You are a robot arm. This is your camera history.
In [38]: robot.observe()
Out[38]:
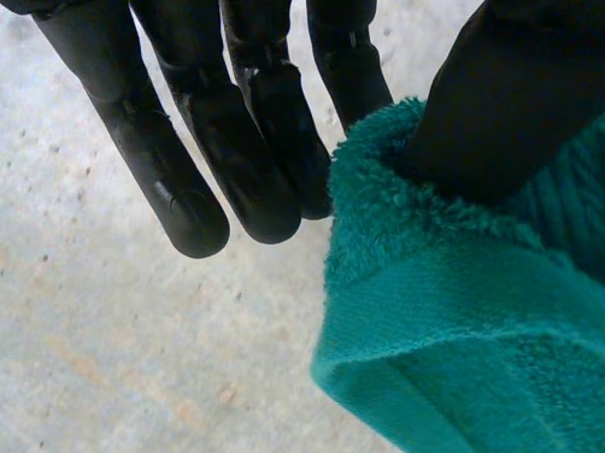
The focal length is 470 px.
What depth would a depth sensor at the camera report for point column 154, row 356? About 0.674 m from the camera.
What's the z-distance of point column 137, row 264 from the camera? 0.706 m.
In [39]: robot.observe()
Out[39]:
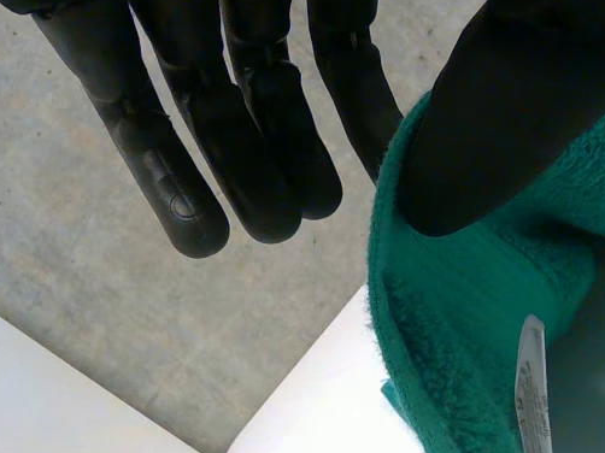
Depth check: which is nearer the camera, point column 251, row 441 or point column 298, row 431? It's point column 298, row 431.
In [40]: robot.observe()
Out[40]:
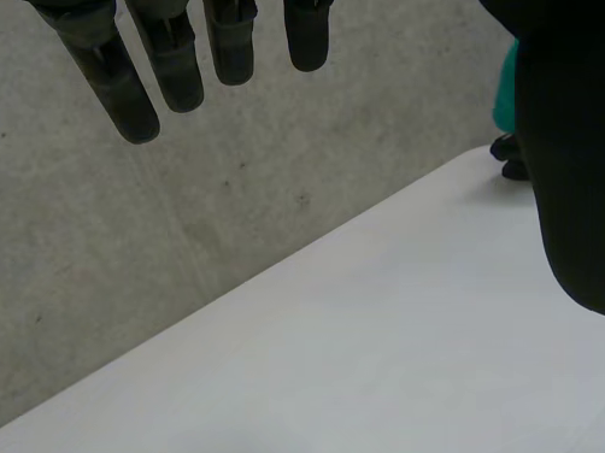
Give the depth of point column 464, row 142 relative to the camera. That's 1.003 m.
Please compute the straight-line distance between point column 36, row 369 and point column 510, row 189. 0.703 m
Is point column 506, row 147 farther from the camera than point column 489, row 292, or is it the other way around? Point column 506, row 147, it's more distant.
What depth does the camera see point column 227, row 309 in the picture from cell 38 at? 0.695 m, roughly.
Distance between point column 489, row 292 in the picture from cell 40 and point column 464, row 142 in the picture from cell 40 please 0.611 m
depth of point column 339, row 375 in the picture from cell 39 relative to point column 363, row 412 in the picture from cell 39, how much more Just about 0.113 m.
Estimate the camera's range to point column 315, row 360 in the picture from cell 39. Around 0.655 m.
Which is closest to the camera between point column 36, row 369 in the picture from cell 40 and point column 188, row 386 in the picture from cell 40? It's point column 188, row 386 in the picture from cell 40.
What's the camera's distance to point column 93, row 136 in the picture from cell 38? It's about 0.755 m away.
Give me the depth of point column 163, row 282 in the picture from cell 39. 0.688 m or so.
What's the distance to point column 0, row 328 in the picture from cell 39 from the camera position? 0.637 m, roughly.
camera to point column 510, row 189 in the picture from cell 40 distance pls 0.700 m or so.
